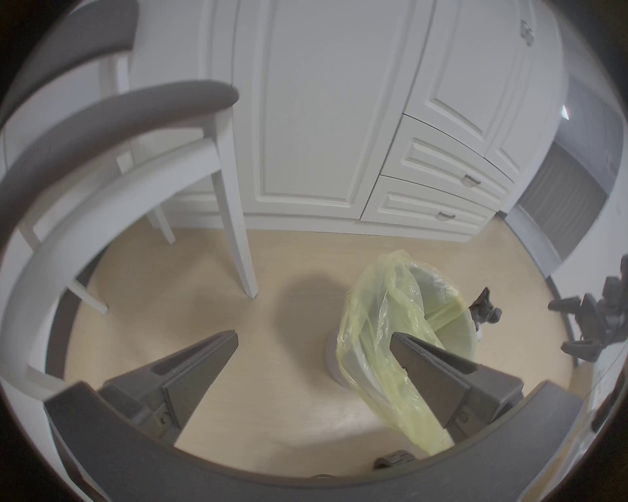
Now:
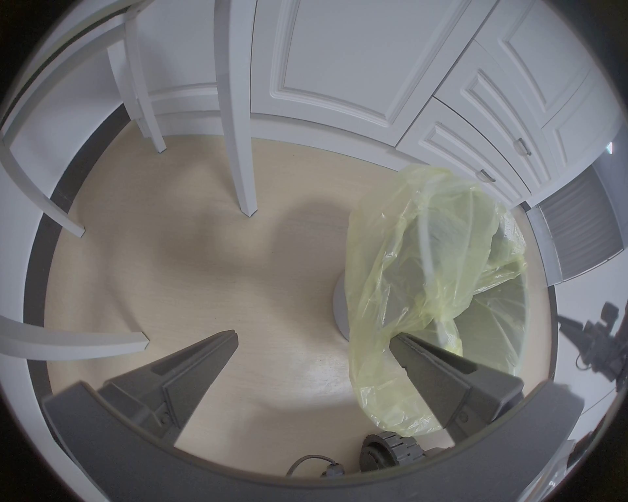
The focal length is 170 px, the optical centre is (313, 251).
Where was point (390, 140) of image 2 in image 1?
[354, 215]
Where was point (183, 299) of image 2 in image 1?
hidden
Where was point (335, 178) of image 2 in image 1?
[315, 255]
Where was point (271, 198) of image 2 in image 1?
[267, 281]
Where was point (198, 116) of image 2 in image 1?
[201, 214]
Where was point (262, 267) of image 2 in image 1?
[267, 336]
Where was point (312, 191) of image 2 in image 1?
[298, 270]
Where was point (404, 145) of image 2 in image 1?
[366, 215]
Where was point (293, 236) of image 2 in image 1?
[288, 310]
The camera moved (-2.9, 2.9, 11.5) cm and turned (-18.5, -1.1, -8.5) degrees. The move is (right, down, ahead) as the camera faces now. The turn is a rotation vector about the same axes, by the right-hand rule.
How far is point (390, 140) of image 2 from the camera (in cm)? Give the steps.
Match in image 1: (354, 215)
Lens distortion: too large to triangulate
Estimated depth ≈ 39.5 cm
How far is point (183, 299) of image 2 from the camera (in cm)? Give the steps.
Match in image 1: hidden, so can't triangulate
Estimated depth ≈ 25.2 cm
